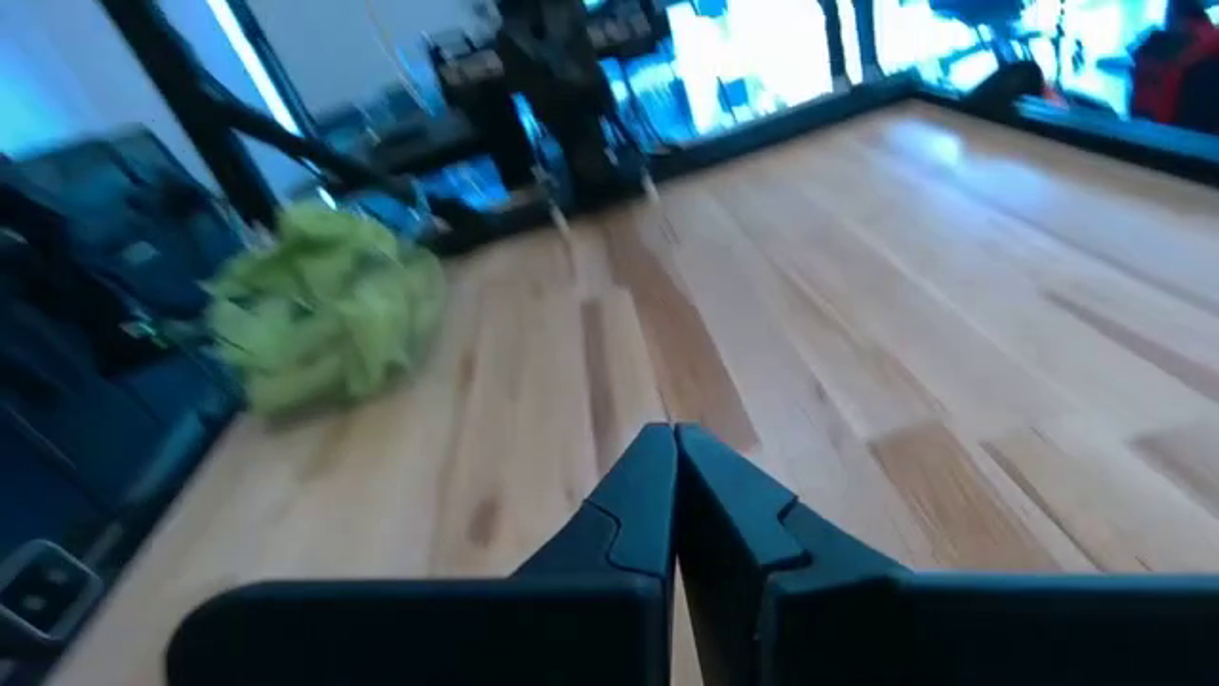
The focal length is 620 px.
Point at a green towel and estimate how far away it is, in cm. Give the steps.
Position in the image: (328, 303)
Endpoints: (226, 361), (419, 249)
Apparent size = √((419 − 226)² + (361 − 249)²) = 223 px
Physical size ≈ 17.8 cm
Depth = focal length × physical size / apparent size = 620 × 17.8 / 223 = 49.5 cm
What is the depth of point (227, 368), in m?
0.481
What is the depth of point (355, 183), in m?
0.682
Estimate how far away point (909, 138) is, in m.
0.601
